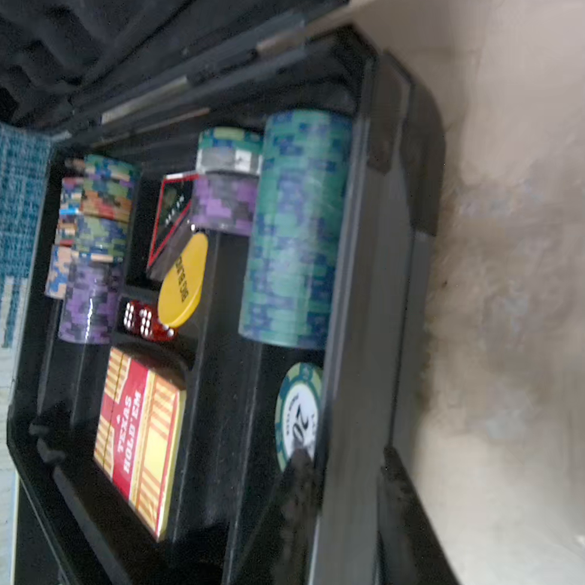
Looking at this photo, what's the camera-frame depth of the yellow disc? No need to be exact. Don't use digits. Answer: twenty-two centimetres
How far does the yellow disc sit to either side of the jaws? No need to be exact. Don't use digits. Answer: nine centimetres to the left
